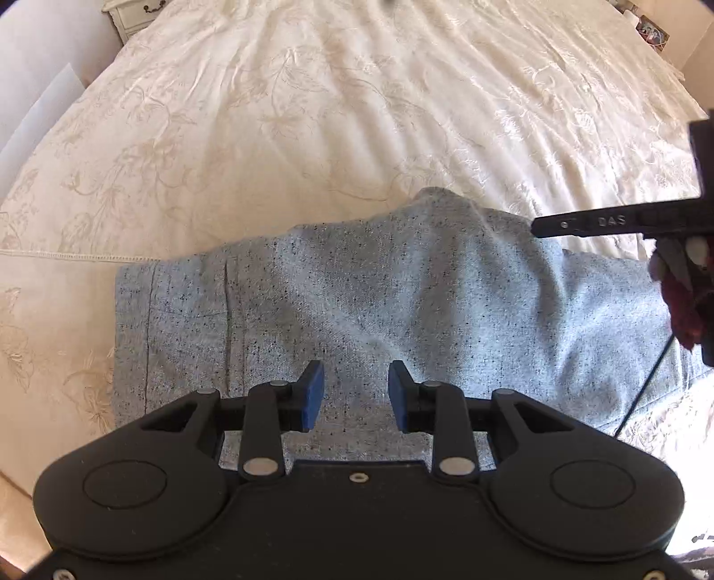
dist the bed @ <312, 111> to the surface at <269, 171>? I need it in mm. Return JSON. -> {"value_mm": 106}
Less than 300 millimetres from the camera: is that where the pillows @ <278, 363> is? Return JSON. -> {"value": null}
